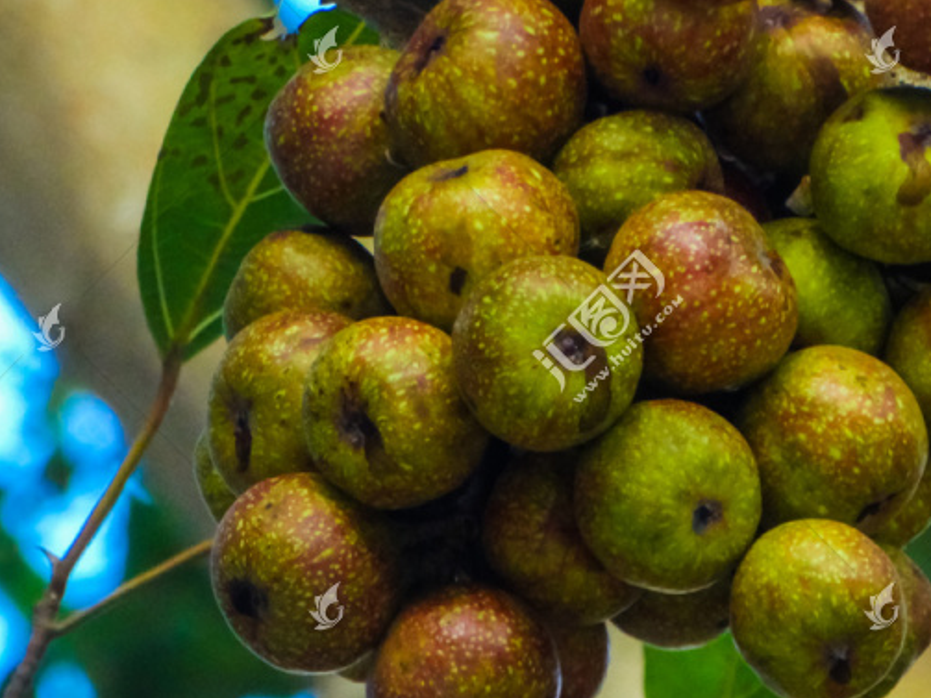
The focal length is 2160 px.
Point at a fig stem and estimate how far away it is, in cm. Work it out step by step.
Position in the image: (132, 587)
Edge pixels: (52, 632), (211, 541)
Span in the image = √((211 − 52)² + (632 − 541)²) = 183 px
Real span ≈ 3.0 cm
Depth = focal length × real span ÷ span in the image = 2160 × 3.0 ÷ 183 = 35.4 cm
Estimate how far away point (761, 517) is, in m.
0.288
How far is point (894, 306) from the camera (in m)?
0.303
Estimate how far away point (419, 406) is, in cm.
27.7
